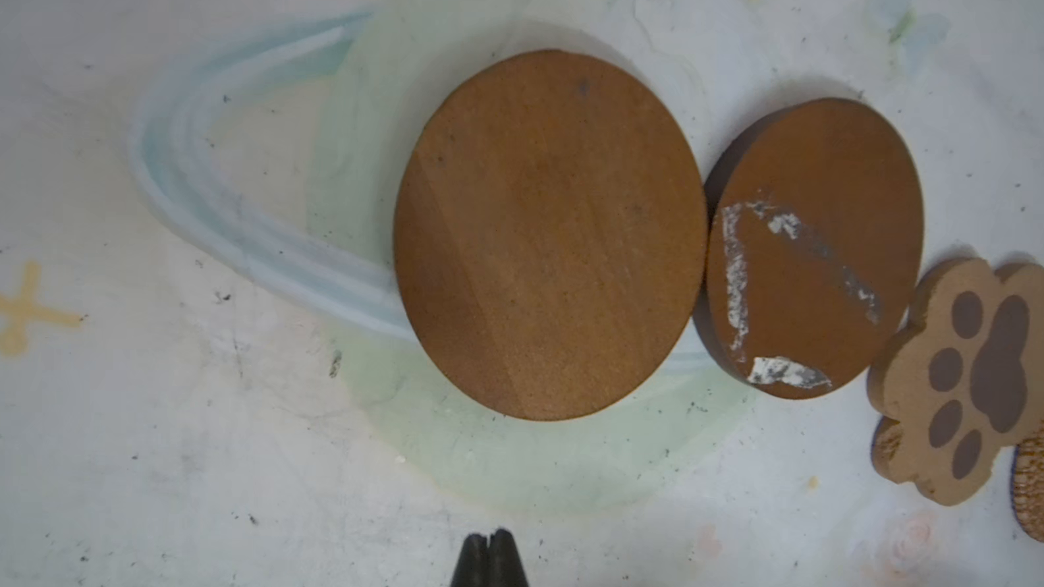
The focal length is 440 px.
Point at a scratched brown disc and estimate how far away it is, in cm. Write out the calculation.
Position in the image: (815, 250)
Edge pixels: (813, 395), (817, 100)
Apparent span = sqrt((817 - 813)**2 + (395 - 100)**2) = 295 px
Real span ~ 10.7 cm
Distance = focal length * real span / apparent span = 440 * 10.7 / 295 = 16.0 cm
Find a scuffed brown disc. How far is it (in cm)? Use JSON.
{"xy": [552, 230], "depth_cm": 14.2}
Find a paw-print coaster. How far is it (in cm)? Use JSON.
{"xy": [960, 376], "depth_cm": 21.3}
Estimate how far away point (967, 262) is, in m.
0.204
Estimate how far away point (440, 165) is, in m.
0.130
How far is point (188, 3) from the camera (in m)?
0.116
